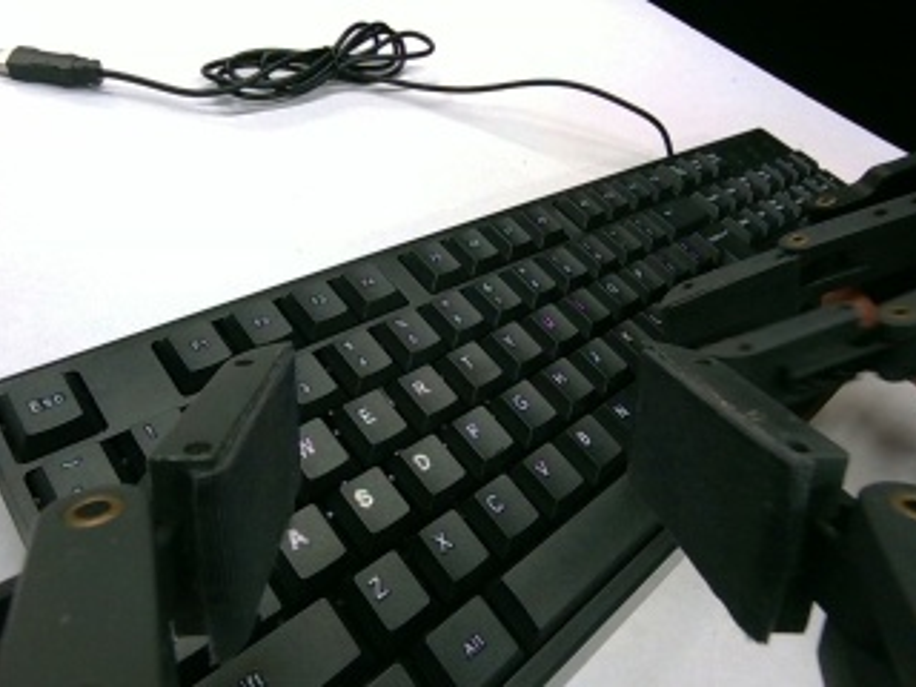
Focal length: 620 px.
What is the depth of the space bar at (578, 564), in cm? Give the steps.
Physical size ~ 1.6 cm
Endpoints: (551, 535), (598, 585)
Apparent size = sqrt((598 - 551)**2 + (585 - 535)**2) = 69 px
Depth = focal length * physical size / apparent size = 620 * 1.6 / 69 = 14.4 cm
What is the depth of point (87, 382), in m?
0.152
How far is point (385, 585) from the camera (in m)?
0.137
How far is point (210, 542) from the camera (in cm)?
7.0
